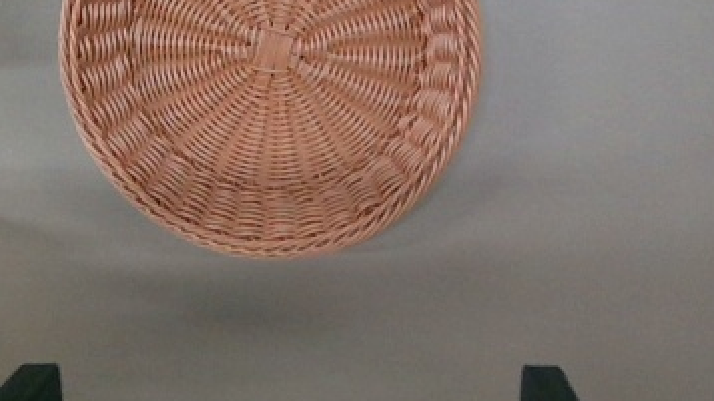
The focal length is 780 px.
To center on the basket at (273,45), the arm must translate left.
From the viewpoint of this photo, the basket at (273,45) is 58 centimetres away.
